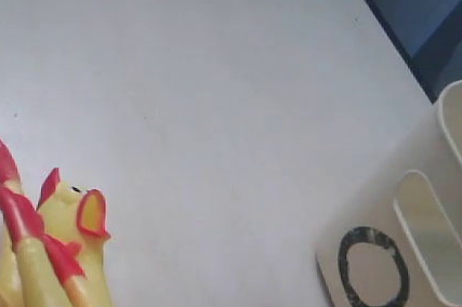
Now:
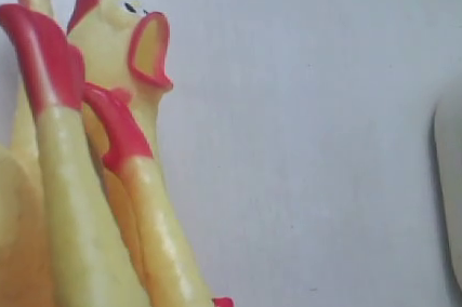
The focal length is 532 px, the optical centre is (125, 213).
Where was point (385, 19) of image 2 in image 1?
[267, 188]
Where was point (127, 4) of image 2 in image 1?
[74, 188]
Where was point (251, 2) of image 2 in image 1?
[166, 184]
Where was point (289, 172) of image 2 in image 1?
[212, 301]
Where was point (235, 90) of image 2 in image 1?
[161, 244]
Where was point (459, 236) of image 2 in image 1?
out of view
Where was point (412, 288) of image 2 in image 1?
out of view
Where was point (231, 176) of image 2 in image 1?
out of view
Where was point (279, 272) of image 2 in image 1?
out of view
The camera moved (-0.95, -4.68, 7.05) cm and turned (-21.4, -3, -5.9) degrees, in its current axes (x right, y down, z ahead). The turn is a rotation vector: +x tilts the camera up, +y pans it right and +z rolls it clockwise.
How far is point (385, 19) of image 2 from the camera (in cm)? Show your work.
Same point in image 1: (267, 188)
Lens distortion: small
With the camera's turn undone = (267, 188) rotated by (21.4, 3, 5.9) degrees = (325, -8)
Parallax in x = 325 - 385 = -60 px
Pixels from centre = 325 - 125 = 200 px
Depth = (focal length * move right - pixels from centre * move ahead) / parallax = (532 * (-0.95) - 200 * 7.05) / (-60) = (-505.4 - 1410) / (-60) = -1915.4 / (-60) = 31.9 cm
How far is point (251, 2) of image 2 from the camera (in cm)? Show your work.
Same point in image 1: (166, 184)
Lens distortion: small
With the camera's turn undone = (166, 184) rotated by (21.4, 3, 5.9) degrees = (214, -24)
Parallax in x = 214 - 251 = -37 px
Pixels from centre = 214 - 125 = 89 px
Depth = (focal length * move right - pixels from centre * move ahead) / parallax = (532 * (-0.95) - 89 * 7.05) / (-37) = (-505.4 - 627.45) / (-37) = -1132.85 / (-37) = 30.6 cm
